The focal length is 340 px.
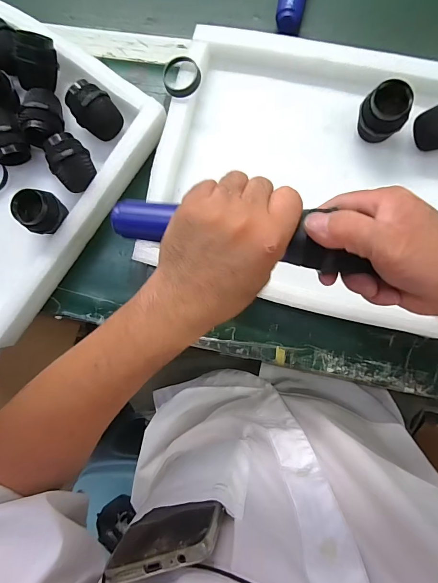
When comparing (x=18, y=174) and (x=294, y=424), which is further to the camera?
(x=18, y=174)

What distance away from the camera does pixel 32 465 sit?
0.25 meters

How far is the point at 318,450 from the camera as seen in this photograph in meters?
0.32

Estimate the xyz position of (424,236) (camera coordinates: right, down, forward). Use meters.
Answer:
(0.126, -0.034, 0.207)

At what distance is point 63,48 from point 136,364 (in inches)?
16.22

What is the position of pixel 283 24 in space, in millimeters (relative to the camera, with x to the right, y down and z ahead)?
(82, -338, 427)

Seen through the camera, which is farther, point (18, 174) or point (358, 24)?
point (358, 24)

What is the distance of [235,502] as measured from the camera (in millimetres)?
262

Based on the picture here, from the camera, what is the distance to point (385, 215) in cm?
23.0

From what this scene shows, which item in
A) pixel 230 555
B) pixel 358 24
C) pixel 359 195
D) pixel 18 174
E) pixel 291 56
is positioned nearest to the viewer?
pixel 230 555

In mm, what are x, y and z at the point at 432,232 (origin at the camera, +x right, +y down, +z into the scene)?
(131, -36, 207)

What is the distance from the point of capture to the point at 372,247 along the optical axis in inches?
8.41

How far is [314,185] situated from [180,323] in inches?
10.37

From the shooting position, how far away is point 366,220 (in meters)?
0.22

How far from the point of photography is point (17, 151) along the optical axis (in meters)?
0.41

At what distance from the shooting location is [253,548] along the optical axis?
0.742ft

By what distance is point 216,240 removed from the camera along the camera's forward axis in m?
0.23

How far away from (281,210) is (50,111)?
1.097 ft

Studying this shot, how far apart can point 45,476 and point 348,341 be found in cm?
32.8

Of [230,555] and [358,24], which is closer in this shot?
[230,555]

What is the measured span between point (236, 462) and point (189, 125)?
0.38 meters

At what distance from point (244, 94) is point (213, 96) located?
0.04 meters

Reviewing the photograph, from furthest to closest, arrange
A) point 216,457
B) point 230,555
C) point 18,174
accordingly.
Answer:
point 18,174 → point 216,457 → point 230,555
